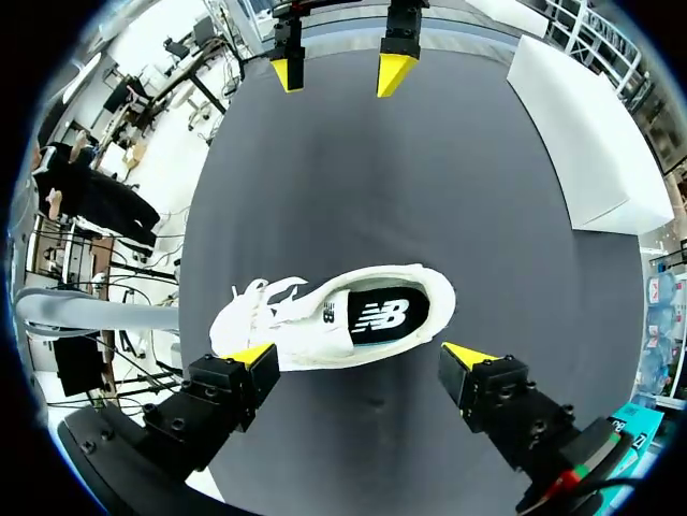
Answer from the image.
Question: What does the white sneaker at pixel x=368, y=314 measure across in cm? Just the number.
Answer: 7.4

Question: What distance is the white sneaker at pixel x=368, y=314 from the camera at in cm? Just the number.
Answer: 20.7

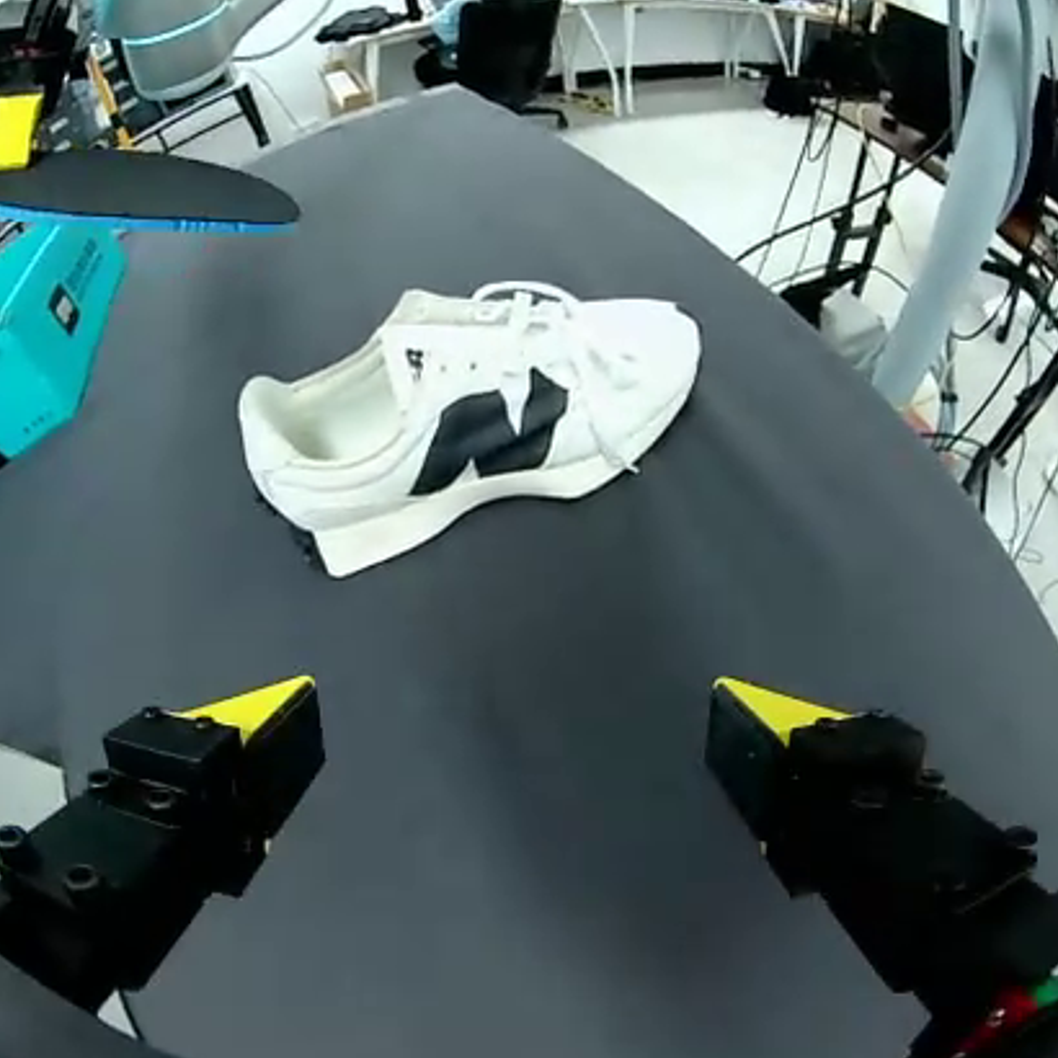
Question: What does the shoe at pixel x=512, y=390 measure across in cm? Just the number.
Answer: 12.1

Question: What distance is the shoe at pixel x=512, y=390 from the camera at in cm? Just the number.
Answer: 28.5

